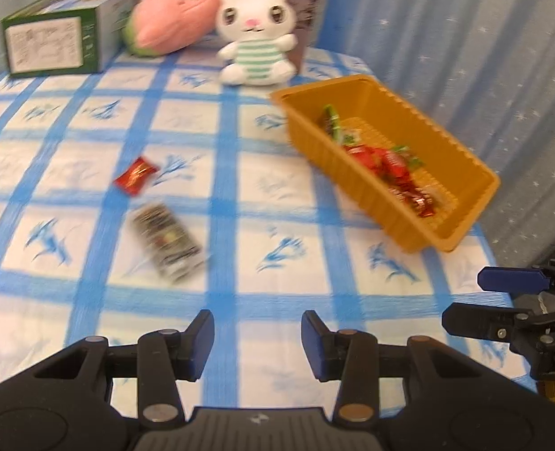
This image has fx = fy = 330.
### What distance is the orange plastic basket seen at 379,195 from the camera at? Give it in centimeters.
About 33.2 centimeters.

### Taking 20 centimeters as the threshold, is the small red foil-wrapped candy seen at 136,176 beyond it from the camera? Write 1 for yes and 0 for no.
1

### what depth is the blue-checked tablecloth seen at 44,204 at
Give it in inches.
About 11.7 inches.

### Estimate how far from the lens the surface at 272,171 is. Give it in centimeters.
About 39.8 centimeters.

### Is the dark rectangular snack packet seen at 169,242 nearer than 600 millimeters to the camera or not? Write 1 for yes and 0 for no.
1

